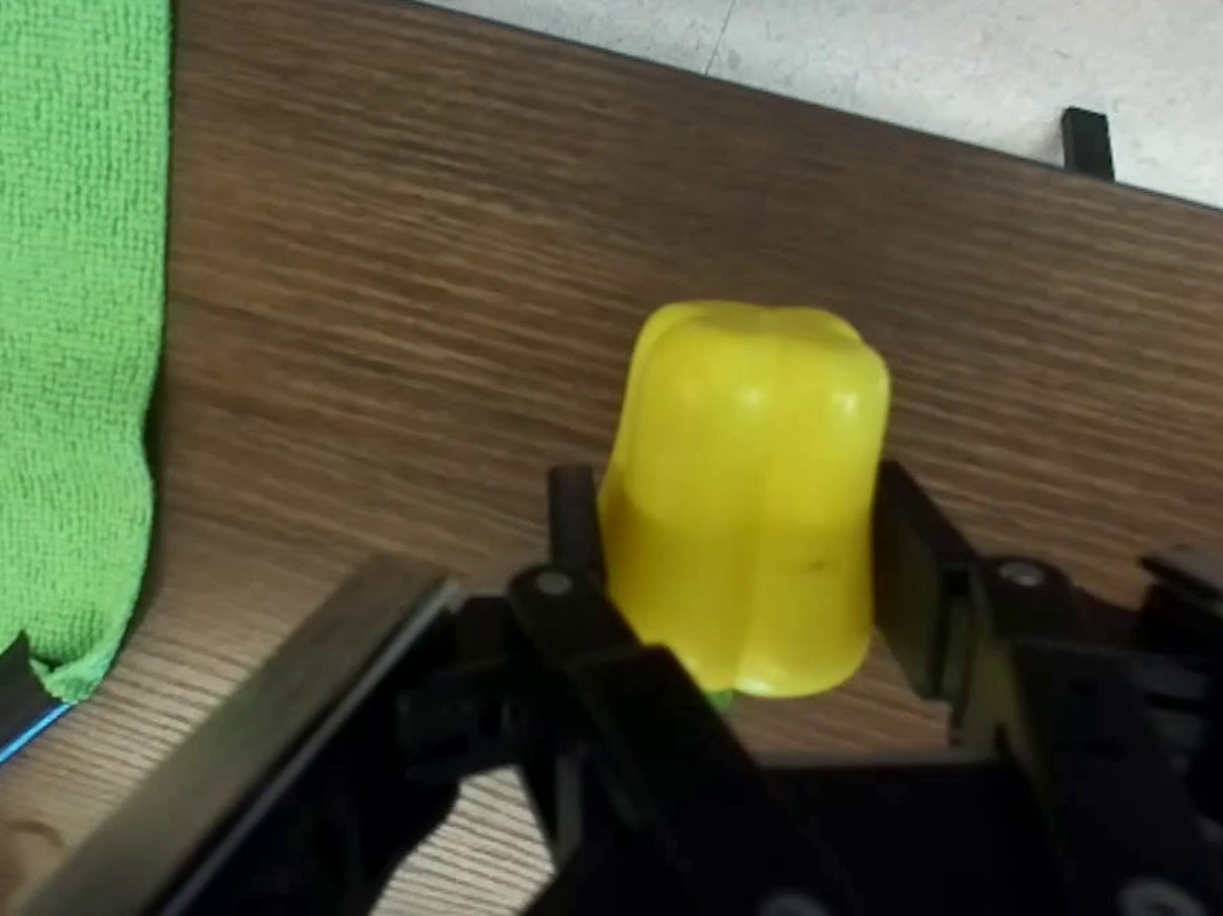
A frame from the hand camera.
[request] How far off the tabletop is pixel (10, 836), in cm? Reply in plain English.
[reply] Pixel (10, 836) is 0.0 cm above the tabletop.
